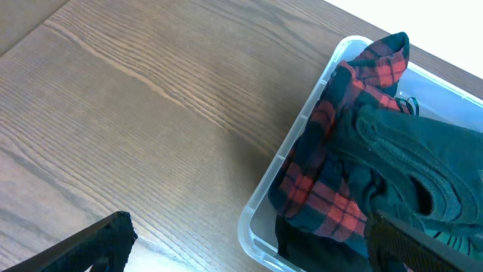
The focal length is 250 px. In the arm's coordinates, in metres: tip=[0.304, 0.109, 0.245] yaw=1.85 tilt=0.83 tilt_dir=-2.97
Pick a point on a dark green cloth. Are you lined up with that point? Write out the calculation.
Dark green cloth: at (423, 151)
Spot straight below the gripper: (220, 228)
Gap right in the picture ≈ 0.171 m
Gap up in the picture ≈ 0.063 m
Picture right, in the arm's axes = (cos(yaw), sin(yaw)) = (cos(1.85), sin(1.85)) = (-0.276, 0.961)
Picture up, in the arm's axes = (-sin(yaw), cos(yaw)) = (-0.961, -0.276)
Move = gap right × picture right + gap up × picture up = 0.171 × (-0.276, 0.961) + 0.063 × (-0.961, -0.276) = (-0.108, 0.147) m
Target = tip + move = (0.304, 0.109) + (-0.108, 0.147) = (0.196, 0.256) m
Length of the move = √((-0.108)² + 0.147²) = 0.182 m
Lined up (within 0.02 m)? 0.182 ≥ 0.02, so no
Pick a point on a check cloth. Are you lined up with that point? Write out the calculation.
Check cloth: at (362, 83)
Spot straight below the gripper: (220, 228)
Gap right in the picture ≈ 0.147 m
Gap up in the picture ≈ 0.150 m
Picture right, in the arm's axes = (cos(yaw), sin(yaw)) = (cos(1.85), sin(1.85)) = (-0.276, 0.961)
Picture up, in the arm's axes = (-sin(yaw), cos(yaw)) = (-0.961, -0.276)
Move = gap right × picture right + gap up × picture up = 0.147 × (-0.276, 0.961) + 0.150 × (-0.961, -0.276) = (-0.185, 0.100) m
Target = tip + move = (0.304, 0.109) + (-0.185, 0.100) = (0.119, 0.209) m
Length of the move = √((-0.185)² + 0.100²) = 0.210 m
Lined up (within 0.02 m)? 0.210 ≥ 0.02, so no
